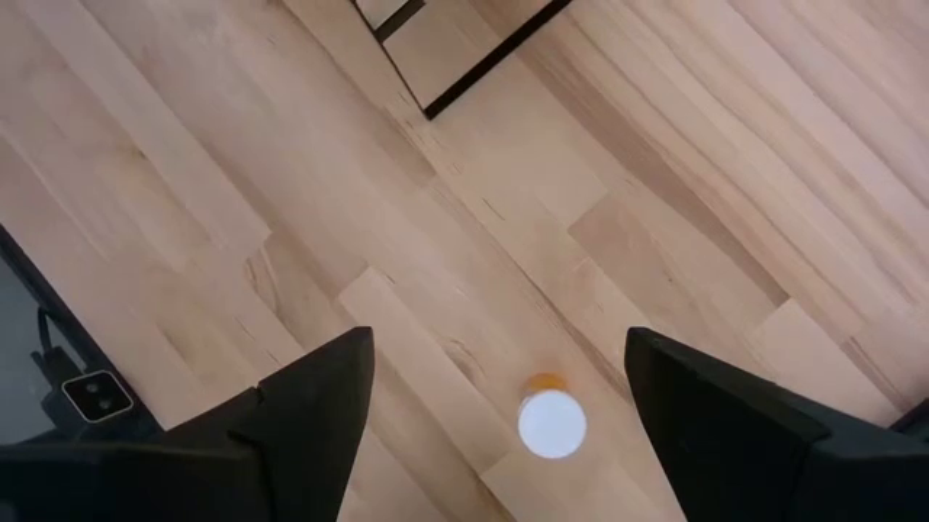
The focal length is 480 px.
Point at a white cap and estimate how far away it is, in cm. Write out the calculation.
Pixel: (553, 419)
Edge pixels: (518, 424), (585, 424)
Span in pixels = 585 − 518 = 67 px
Physical span ≈ 4.4 cm
Depth = focal length × physical span ÷ span in pixels = 480 × 4.4 ÷ 67 = 31.5 cm
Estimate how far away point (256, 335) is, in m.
0.410
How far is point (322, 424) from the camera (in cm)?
7.6
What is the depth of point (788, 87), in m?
0.357
